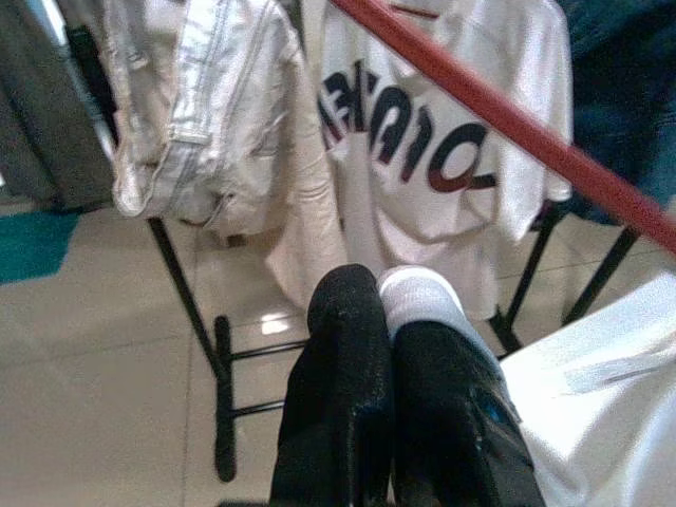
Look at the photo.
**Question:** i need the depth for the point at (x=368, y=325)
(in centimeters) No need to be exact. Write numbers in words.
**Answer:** Seven centimetres

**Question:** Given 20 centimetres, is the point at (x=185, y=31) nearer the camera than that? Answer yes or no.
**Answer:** No

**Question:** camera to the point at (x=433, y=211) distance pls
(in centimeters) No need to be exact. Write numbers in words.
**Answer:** Sixty-two centimetres

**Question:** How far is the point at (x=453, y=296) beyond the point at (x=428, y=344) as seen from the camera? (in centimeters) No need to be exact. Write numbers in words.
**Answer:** Two centimetres

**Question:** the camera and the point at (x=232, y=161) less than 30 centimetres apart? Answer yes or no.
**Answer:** No

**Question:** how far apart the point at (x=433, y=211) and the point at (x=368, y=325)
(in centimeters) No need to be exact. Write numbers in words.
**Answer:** Fifty-seven centimetres

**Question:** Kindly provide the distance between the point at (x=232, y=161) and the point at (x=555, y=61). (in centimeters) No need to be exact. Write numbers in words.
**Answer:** Thirty-five centimetres

